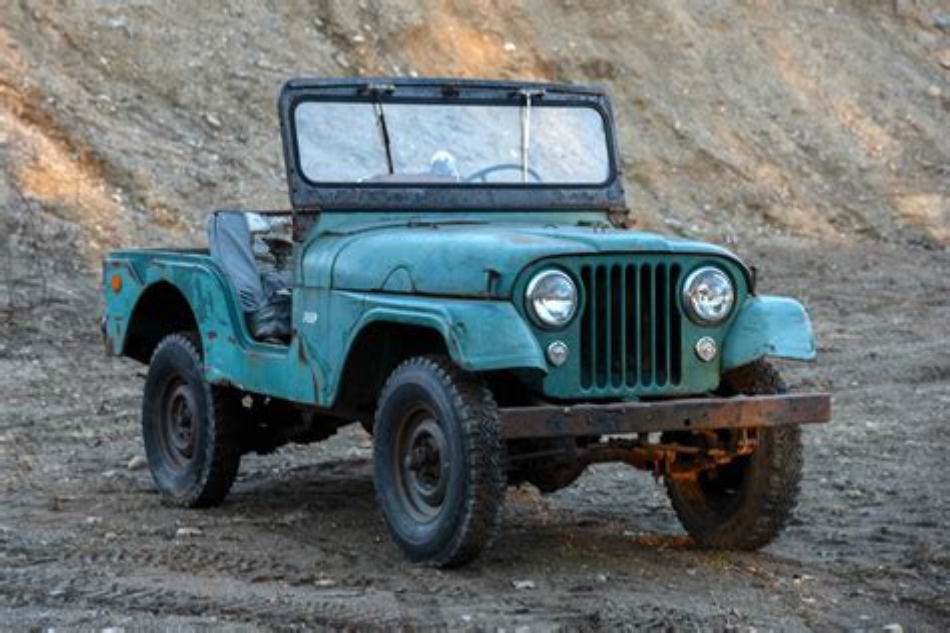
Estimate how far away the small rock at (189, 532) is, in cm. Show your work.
Edge pixels: (175, 531), (203, 532)
Actual size ≈ 12.1 cm
Size in pixels = √((203 − 175)² + (532 − 531)²) = 28 px
Focal length ≈ 1940 px
Distance from the camera = focal length × actual size / size in pixels = 1940 × 12.1 / 28 = 838.4 cm
